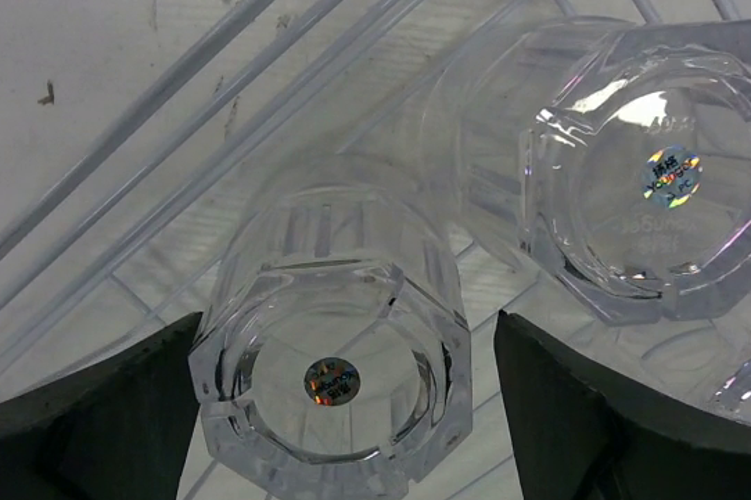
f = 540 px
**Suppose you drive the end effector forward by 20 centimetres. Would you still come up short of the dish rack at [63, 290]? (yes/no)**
No.

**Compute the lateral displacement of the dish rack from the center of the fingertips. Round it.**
13 centimetres left.

